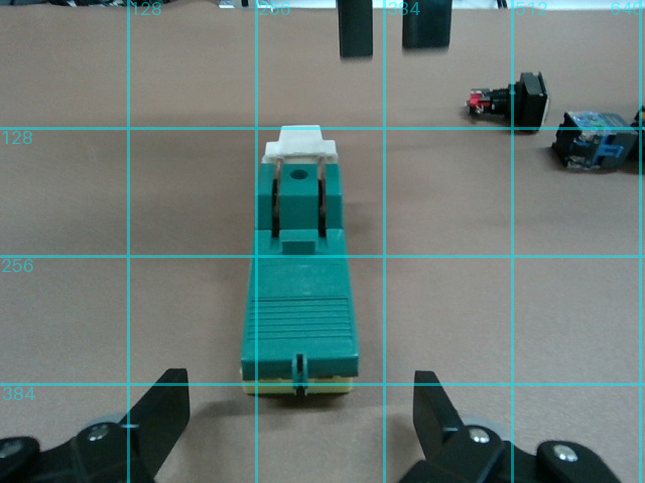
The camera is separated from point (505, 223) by 24cm.
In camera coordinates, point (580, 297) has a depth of 20cm.
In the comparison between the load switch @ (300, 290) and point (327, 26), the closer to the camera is the load switch @ (300, 290).
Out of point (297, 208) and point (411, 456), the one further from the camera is point (297, 208).
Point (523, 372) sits 17cm from the camera.
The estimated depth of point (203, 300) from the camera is 19cm.
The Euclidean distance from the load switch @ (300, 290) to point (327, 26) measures 50cm.
